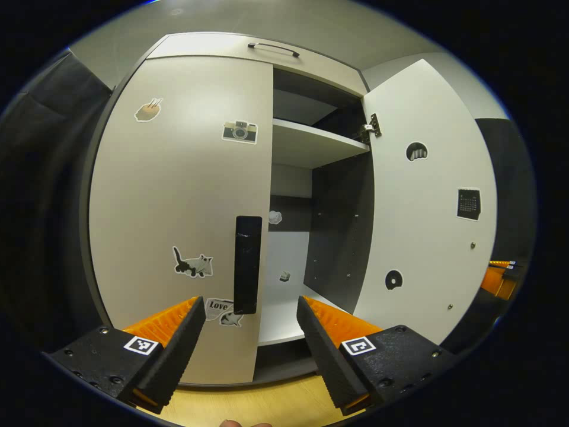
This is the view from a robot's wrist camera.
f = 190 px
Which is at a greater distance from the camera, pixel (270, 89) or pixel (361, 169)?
pixel (361, 169)

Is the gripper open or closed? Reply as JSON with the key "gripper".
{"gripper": "open"}

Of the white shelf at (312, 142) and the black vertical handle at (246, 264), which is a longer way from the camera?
white shelf

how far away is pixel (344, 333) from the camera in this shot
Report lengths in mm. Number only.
86

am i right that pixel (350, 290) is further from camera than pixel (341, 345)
yes

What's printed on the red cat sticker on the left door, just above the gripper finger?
That cat sticker isn't red, it's grey, black and white.

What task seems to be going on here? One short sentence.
The gripper seems to be opening or closing a cabinet door.

